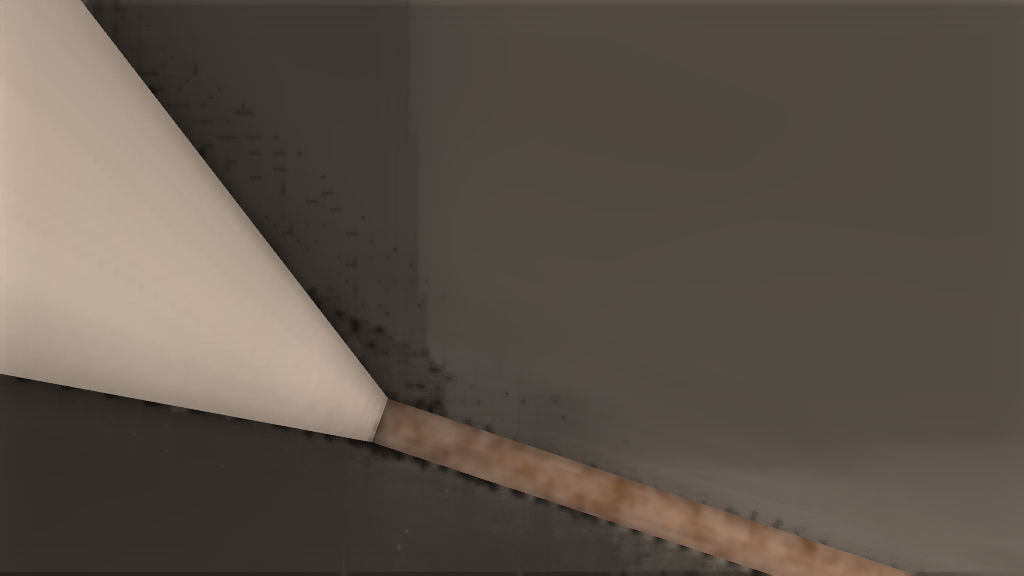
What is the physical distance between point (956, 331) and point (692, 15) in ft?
0.397

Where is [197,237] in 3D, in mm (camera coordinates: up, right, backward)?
(18, -111, -245)

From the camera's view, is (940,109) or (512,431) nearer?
(940,109)

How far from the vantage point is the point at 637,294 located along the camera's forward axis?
0.220m

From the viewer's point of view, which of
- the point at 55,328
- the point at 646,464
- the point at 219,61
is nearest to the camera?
the point at 219,61

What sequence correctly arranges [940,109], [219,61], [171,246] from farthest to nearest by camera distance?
1. [171,246]
2. [219,61]
3. [940,109]

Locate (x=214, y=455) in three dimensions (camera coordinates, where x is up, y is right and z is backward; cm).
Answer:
(-3.4, -6.0, -14.1)

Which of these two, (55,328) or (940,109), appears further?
(55,328)

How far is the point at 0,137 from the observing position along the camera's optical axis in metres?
0.139

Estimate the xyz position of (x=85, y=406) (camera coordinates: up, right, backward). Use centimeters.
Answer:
(-2.6, -9.4, -15.3)

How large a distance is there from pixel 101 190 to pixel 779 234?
167 mm

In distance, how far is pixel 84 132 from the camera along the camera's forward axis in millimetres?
165

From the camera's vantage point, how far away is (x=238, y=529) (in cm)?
7.5

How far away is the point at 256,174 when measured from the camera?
0.227 meters

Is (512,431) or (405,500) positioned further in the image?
(512,431)

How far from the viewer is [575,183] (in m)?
0.157

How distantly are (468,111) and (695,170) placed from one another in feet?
0.154

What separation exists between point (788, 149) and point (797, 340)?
0.363 ft

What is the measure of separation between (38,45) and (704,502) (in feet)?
3.994

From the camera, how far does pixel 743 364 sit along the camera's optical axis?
25.9 cm

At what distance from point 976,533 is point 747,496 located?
32.5 centimetres

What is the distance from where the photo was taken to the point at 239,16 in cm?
13.4

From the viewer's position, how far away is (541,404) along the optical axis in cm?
58.5
